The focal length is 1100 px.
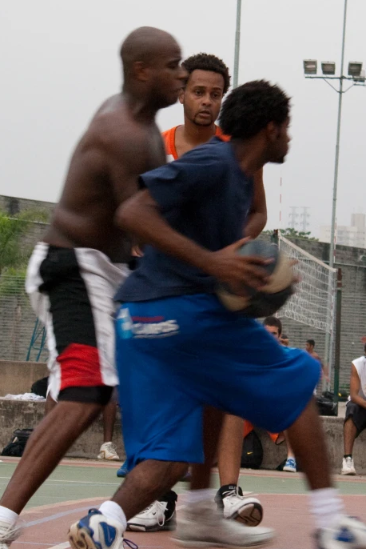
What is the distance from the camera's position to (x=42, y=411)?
37.9 ft

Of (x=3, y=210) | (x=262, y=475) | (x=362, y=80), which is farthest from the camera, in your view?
(x=3, y=210)

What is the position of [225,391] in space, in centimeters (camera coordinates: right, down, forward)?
(14, 38, 359)

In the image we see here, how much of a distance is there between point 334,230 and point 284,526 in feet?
105

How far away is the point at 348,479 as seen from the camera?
33.7ft

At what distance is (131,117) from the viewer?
3928 mm

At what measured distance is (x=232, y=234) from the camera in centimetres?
365

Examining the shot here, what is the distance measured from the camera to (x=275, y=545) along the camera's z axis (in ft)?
15.7

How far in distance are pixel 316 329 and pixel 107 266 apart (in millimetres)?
18821

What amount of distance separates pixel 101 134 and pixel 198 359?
2.94 feet

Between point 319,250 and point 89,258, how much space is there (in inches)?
1795

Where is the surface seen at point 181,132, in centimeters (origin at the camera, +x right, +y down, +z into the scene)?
(-1, -70, 542)

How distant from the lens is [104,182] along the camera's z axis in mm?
3876

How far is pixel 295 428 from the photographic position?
3.60 m

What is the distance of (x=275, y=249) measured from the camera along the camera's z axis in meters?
3.56

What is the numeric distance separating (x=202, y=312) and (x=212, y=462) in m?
0.98

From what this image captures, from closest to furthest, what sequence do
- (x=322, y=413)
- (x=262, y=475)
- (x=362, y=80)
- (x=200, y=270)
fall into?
(x=200, y=270) → (x=262, y=475) → (x=322, y=413) → (x=362, y=80)

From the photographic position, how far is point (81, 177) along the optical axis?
3907 mm

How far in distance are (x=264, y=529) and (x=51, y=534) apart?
111 cm

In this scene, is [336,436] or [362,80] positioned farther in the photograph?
[362,80]

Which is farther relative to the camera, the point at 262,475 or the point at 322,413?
the point at 322,413

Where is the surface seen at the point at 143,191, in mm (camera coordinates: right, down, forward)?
(-125, -260, 3454)

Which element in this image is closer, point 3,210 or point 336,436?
point 336,436
